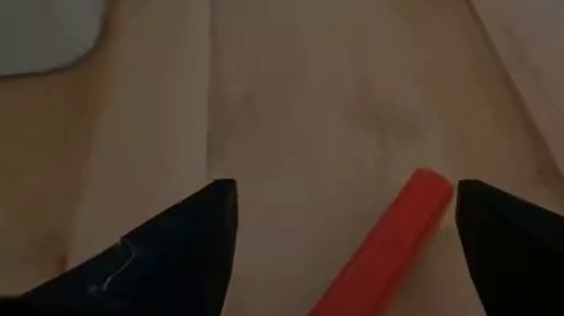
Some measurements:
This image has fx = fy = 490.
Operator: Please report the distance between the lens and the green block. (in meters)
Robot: green block not visible
Operator: Give the pixel coordinates of the red block.
Robot: [369, 276]
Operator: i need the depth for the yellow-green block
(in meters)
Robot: not found
